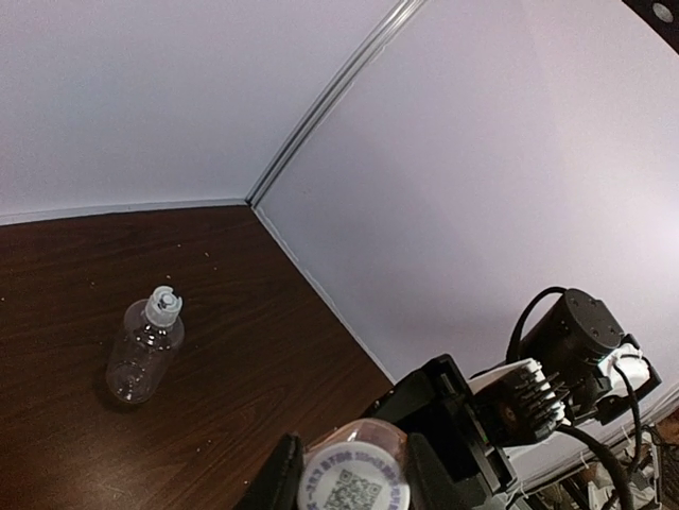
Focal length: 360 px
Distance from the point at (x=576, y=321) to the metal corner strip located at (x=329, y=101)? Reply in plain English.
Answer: Going straight from the metal corner strip located at (x=329, y=101) to the point at (x=576, y=321) covers 73.9 cm.
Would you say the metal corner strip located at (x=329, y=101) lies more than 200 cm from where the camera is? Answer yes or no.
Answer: no
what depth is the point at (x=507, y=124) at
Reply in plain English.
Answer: The depth of the point at (x=507, y=124) is 62.7 cm.
